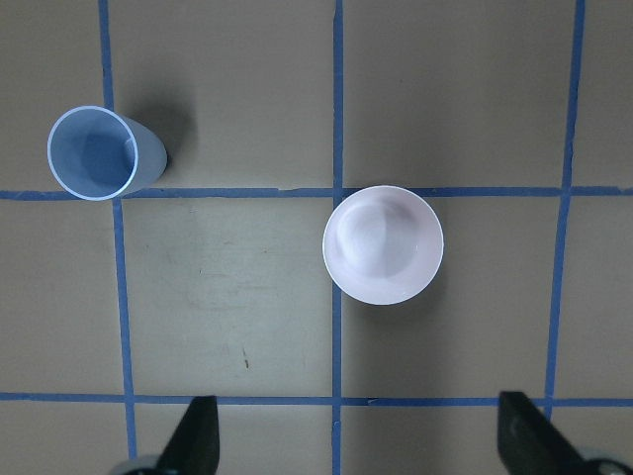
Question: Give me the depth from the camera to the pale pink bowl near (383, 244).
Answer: about 490 mm

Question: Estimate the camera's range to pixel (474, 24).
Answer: about 456 mm

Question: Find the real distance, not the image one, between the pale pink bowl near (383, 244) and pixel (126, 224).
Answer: about 279 mm

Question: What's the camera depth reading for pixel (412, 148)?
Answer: about 477 mm

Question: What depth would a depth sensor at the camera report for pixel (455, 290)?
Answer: about 499 mm

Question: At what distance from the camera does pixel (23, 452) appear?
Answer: about 540 mm

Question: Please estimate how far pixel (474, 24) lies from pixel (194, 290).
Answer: about 401 mm

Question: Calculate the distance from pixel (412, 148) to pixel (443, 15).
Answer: about 133 mm

